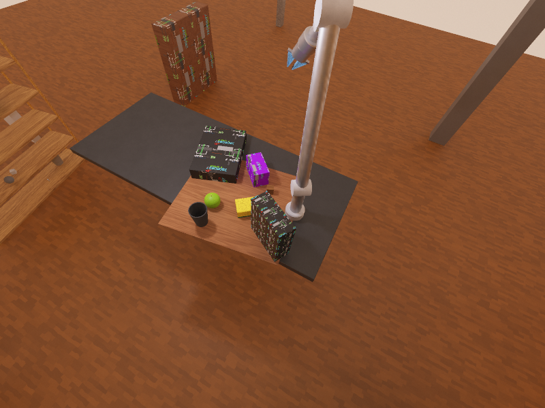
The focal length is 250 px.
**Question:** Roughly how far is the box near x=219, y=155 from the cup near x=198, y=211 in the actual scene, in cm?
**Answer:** 27.6

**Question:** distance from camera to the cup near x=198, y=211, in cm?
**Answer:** 94.0

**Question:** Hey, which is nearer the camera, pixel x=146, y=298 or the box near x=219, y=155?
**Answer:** box near x=219, y=155

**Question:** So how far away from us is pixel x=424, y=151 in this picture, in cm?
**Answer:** 230.5

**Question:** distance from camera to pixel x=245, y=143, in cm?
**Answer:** 120.0

